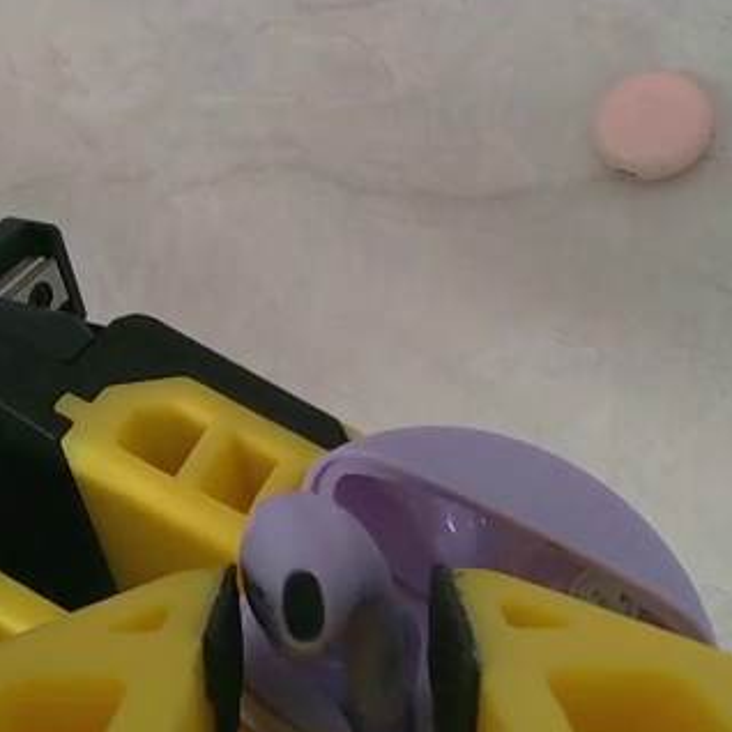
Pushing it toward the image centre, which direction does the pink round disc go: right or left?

left

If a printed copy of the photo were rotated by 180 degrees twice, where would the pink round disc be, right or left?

right

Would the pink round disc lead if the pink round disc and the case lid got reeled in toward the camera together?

no

